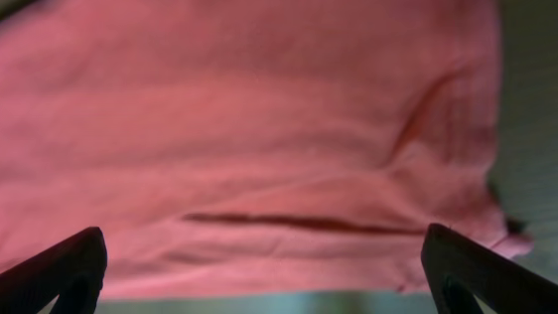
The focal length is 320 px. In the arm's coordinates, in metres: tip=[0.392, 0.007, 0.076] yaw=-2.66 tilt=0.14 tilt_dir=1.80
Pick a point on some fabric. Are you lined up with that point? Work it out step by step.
Fabric: pixel (227, 106)
Where the gripper would land: (268, 110)
Error right in the image: about -0.021 m
Error up in the image: about 0.002 m
Image right, in the arm's axes = (cos(yaw), sin(yaw)) = (cos(-2.66), sin(-2.66)) = (-0.886, -0.463)
Image up, in the arm's axes = (-sin(yaw), cos(yaw)) = (0.463, -0.886)
Move = error right * image right + error up * image up = -0.021 * (-0.886, -0.463) + 0.002 * (0.463, -0.886) = (0.020, 0.008) m
New position = tip + move = (0.392, 0.007) + (0.020, 0.008) = (0.412, 0.015) m
Distance to move = sqrt(0.020^2 + 0.008^2) = 0.022 m
Lined up (within 0.02 m)? 0.022 >= 0.02, so no
